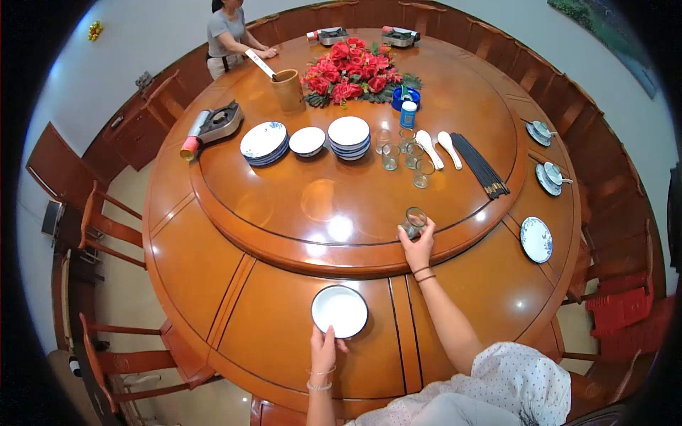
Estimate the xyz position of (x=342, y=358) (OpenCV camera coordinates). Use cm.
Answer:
(-2.5, 35.1, 46.3)

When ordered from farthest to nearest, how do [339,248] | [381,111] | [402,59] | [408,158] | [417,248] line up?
[402,59] → [381,111] → [408,158] → [339,248] → [417,248]

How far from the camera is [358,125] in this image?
1.837 ft

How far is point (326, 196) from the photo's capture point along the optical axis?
1.928 ft

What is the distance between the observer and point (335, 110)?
0.762 m

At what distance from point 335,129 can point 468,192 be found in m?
0.421

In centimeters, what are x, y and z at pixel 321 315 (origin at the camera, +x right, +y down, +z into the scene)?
(-6.4, 19.7, 40.5)

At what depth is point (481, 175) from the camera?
57.7 cm

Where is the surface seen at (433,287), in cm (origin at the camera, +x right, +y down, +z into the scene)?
(16.3, 14.2, 40.6)

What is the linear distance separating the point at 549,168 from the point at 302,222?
37.35 inches

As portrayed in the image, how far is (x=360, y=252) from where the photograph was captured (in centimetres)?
50.6

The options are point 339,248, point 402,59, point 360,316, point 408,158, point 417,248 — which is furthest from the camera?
point 402,59

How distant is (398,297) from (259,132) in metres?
0.663

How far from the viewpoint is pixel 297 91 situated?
0.666 m

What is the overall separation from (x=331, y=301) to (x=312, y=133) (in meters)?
0.488

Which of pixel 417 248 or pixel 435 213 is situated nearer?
pixel 417 248

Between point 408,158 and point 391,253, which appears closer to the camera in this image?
point 391,253

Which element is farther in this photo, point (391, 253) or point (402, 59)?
point (402, 59)

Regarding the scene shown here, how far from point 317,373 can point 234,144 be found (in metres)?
0.775

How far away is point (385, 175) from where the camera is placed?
0.612 m

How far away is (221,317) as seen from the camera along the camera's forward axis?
0.512 meters

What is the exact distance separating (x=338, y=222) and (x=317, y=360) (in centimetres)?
33.3

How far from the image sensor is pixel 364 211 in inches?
22.19
